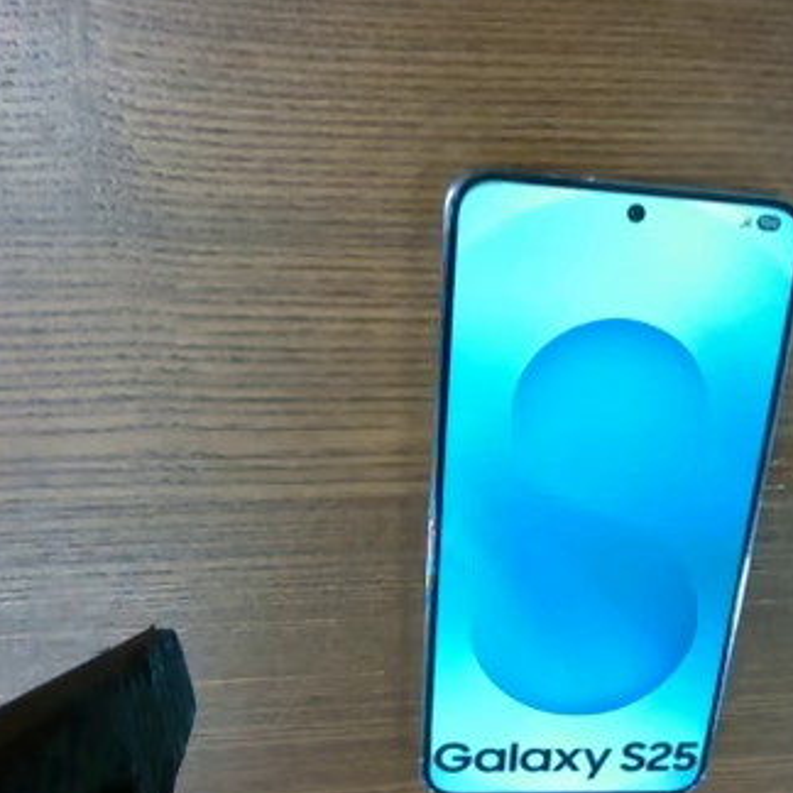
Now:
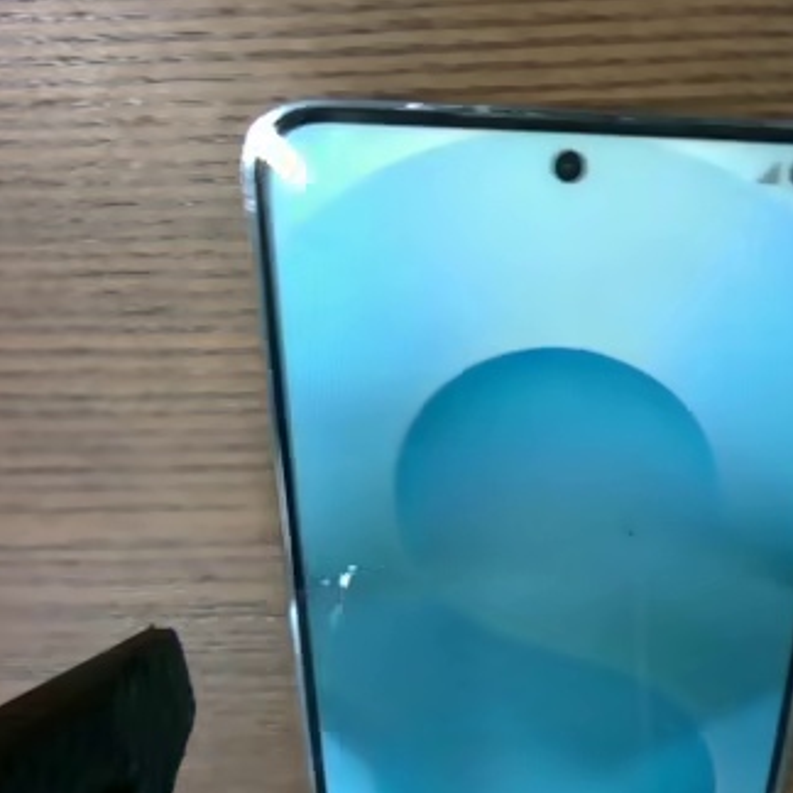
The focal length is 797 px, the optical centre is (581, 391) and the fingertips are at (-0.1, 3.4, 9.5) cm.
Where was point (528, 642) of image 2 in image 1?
[586, 515]
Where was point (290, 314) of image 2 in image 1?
[460, 298]
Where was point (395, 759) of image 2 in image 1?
[488, 597]
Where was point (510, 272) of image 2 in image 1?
[597, 274]
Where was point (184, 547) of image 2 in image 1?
[348, 456]
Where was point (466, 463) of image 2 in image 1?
[559, 392]
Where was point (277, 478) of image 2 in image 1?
[433, 403]
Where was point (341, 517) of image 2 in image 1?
[475, 431]
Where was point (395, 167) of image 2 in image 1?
[537, 210]
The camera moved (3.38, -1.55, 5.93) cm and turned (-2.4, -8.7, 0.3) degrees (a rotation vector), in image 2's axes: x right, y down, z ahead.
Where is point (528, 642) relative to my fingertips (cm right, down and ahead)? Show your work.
In image 1: (586, 515)
Lens distortion: small
Corrected for the turn = (586, 515) rotated by (2.4, 8.7, -0.3) degrees = (708, 482)
Shift in x = 708 - 528 = 180 px
Pixels from centre = 708 - 581 = 127 px
Depth = (focal length · move right - pixels from centre · move ahead) / shift = (797 · 3.38 - 127 · 5.93) / 180 = (2693.86 - 753.11) / 180 = 1940.75 / 180 = 10.8 cm
Right of the camera = (x - centre x) · depth / focal length = (528 - 581) · 10.8 / 797 = -0.7 cm
Down from the camera = (y - centre y) · depth / focal length = (642 - 391) · 10.8 / 797 = 3.4 cm
Offset = (right, down, depth) - fingertips = (-0.7, 3.4, 10.8) - (-0.1, 3.4, 9.5) = (-0.6, 0.0, 1.3) cm
Would closing now pinch that exact spot? maybe
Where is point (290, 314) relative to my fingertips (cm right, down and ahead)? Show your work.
In image 1: (460, 298)
Lens distortion: small
Corrected for the turn = (460, 298) rotated by (2.4, 8.7, -0.3) degrees = (581, 265)
Shift in x = 581 - 290 = 291 px
Pixels from centre = 581 - 581 = 0 px
Depth = (focal length · move right - pixels from centre · move ahead) / shift = (797 · 3.38 - 0 · 5.93) / 291 = (2693.86 - 0) / 291 = 2693.86 / 291 = 9.3 cm
Right of the camera = (x - centre x) · depth / focal length = (290 - 581) · 9.3 / 797 = -3.4 cm
Down from the camera = (y - centre y) · depth / focal length = (314 - 391) · 9.3 / 797 = -0.9 cm
Offset = (right, down, depth) - fingertips = (-3.4, -0.9, 9.3) - (-0.1, 3.4, 9.5) = (-3.3, -4.3, -0.2) cm
Would closing now pinch that exact spot? no
